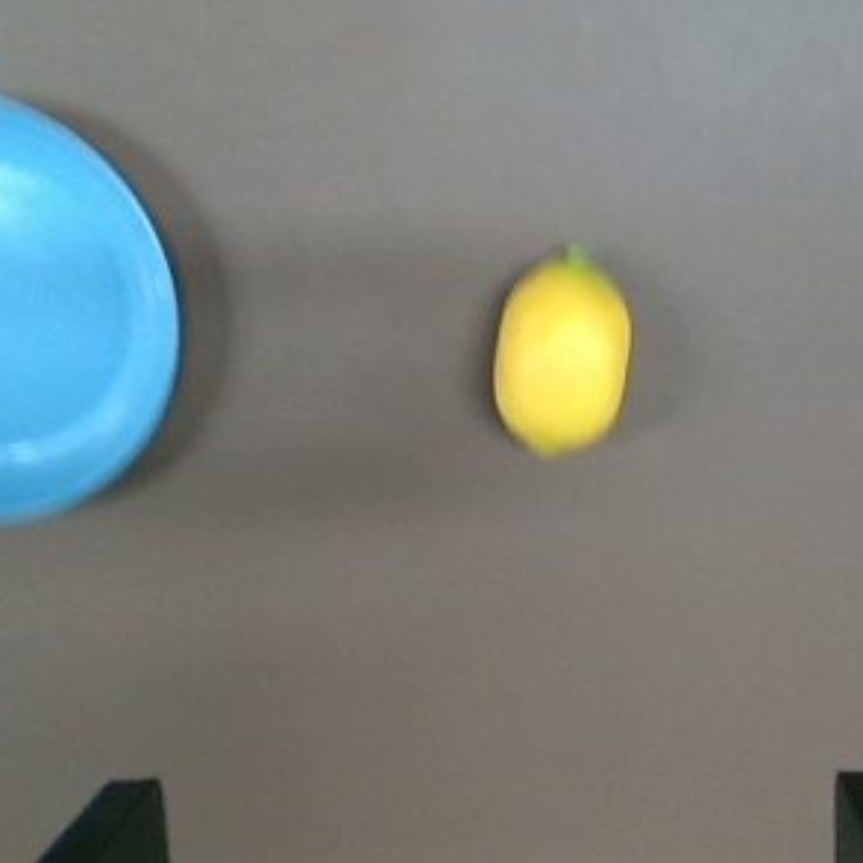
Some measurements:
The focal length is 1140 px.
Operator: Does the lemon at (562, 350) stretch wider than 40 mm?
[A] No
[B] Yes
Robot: B
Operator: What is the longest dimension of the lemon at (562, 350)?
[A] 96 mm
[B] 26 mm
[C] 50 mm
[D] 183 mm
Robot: A
